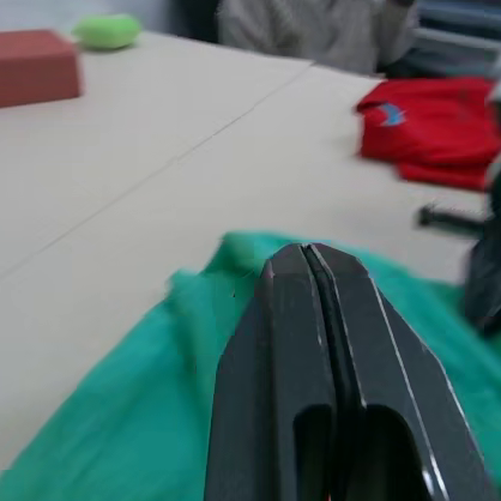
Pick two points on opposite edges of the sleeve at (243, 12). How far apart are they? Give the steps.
True size ~ 10.7 cm
Edges: (218, 16), (270, 9)
Size in the image = sqrt((270 - 218)**2 + (16 - 9)**2) = 52 px
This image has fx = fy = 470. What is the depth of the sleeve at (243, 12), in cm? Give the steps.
Distance = focal length * true size / size in the image = 470 * 10.7 / 52 = 96.7 cm
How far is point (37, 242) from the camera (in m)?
0.324
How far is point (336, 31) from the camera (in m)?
0.943
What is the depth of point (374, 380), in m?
0.060
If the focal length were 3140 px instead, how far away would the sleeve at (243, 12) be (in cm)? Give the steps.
Distance = focal length * true size / size in the image = 3140 * 10.7 / 52 = 646.1 cm
